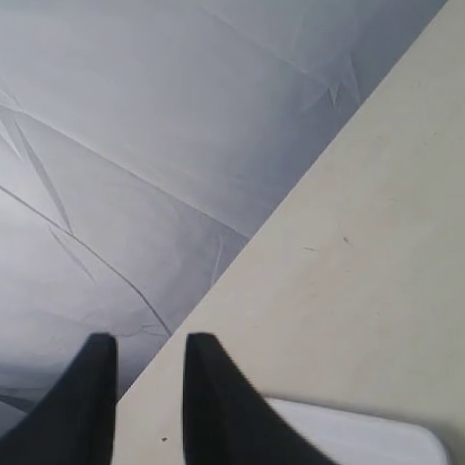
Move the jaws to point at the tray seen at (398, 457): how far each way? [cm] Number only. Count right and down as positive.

14.8, 17.3

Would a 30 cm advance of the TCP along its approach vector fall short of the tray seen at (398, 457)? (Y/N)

N

